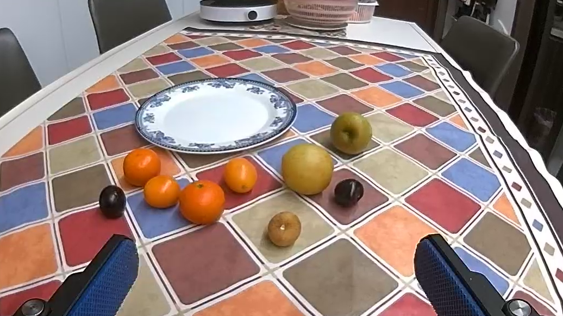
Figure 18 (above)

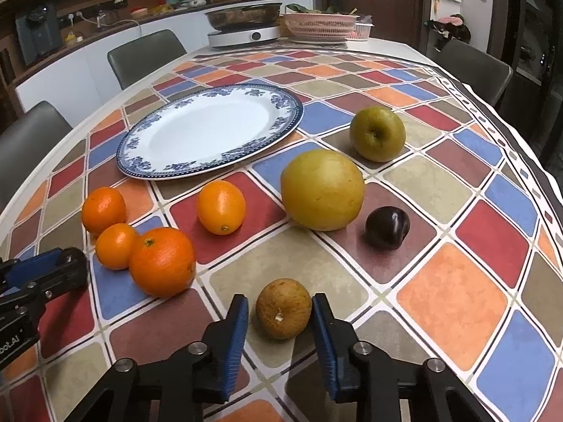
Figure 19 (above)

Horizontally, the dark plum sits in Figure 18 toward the left.
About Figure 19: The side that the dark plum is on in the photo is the right.
